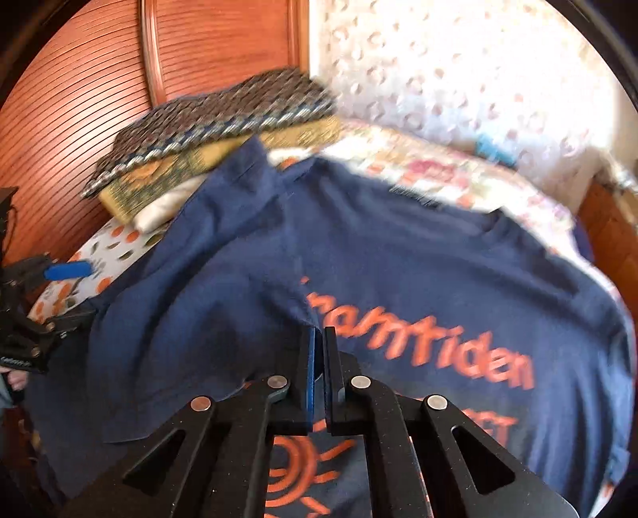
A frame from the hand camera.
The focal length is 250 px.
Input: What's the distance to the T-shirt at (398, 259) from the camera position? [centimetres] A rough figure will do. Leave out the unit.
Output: 20
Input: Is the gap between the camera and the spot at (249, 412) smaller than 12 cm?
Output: yes
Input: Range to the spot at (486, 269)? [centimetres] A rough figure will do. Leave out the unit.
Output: 18
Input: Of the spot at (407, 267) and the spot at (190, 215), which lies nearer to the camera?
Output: spot at (407, 267)
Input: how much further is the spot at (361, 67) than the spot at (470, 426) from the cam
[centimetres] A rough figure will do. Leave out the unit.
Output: 138
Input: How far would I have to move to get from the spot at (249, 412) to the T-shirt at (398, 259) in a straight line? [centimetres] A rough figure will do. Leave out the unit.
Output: 17
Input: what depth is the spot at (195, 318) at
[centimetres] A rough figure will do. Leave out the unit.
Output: 17
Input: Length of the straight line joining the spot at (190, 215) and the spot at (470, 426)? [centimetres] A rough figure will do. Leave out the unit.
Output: 27
